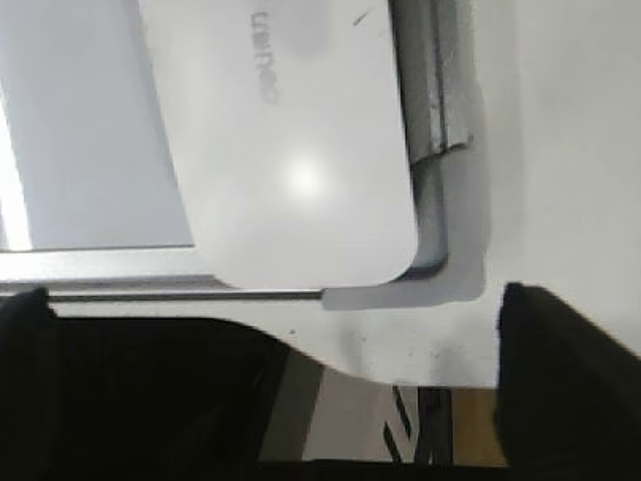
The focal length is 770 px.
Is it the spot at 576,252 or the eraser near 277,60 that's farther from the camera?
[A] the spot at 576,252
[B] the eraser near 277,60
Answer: [A]
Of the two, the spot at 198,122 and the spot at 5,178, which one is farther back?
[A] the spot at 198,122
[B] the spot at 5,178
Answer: [B]
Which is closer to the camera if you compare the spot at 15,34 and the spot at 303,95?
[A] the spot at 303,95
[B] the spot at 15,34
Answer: [A]
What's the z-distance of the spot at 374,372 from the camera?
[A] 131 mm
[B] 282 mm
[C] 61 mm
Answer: [B]
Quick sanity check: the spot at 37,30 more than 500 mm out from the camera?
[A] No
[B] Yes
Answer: [A]
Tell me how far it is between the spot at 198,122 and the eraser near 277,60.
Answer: 28 mm
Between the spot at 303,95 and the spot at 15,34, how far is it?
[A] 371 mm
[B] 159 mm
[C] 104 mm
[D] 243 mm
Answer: [C]
